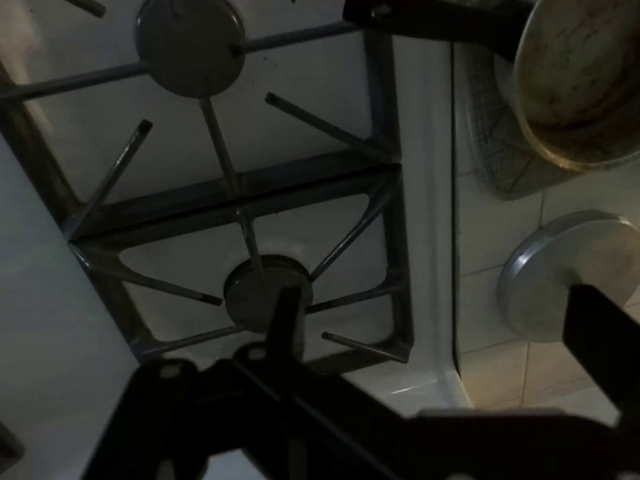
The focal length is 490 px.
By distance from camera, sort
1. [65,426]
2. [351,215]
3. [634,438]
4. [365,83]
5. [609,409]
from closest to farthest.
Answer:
[634,438] → [365,83] → [351,215] → [65,426] → [609,409]

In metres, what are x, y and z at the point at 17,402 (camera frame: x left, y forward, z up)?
(0.277, 0.464, -0.149)

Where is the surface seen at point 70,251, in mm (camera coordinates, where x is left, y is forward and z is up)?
(192, 388, -9)

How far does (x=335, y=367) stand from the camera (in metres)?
0.516

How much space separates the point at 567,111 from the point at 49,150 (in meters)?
0.386

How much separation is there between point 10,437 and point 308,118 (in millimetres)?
420

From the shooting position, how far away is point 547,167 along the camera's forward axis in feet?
1.342

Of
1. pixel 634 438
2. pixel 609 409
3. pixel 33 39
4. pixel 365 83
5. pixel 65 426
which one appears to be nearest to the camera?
pixel 634 438

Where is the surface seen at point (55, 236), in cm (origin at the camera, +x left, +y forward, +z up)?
(19.8, 37.9, 0.3)

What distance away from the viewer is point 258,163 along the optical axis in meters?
0.381

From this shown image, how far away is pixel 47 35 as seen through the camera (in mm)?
312

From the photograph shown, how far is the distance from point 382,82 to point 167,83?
0.149 metres

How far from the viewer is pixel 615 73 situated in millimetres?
366

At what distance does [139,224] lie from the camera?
0.381m

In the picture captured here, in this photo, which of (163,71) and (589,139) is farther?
(589,139)

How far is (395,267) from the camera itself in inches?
18.14

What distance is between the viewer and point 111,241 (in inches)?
14.99

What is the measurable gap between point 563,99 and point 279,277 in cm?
27.4

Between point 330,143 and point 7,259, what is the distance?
0.851 feet

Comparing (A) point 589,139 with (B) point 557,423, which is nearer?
(B) point 557,423

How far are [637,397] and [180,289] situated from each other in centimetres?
35.8

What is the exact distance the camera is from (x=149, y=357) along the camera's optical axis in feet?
1.499

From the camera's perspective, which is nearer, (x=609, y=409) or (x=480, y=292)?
(x=480, y=292)
